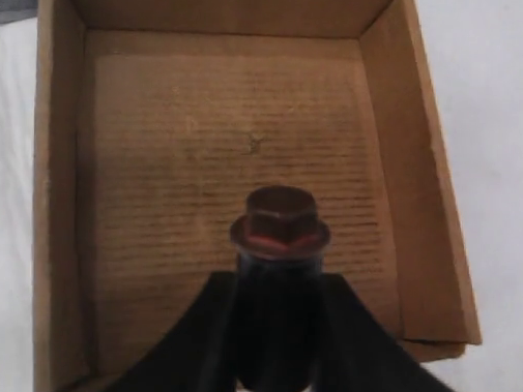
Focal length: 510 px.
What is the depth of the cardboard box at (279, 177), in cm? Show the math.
Physical size ~ 15.5 cm
Edges: (34, 180), (450, 176)
Size in the image = sqrt((450 - 34)**2 + (180 - 176)**2) = 416 px
Depth = focal length * physical size / size in the image = 510 * 15.5 / 416 = 19.0 cm
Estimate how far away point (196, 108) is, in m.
0.23
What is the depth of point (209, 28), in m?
0.24
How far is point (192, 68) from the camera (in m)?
0.23
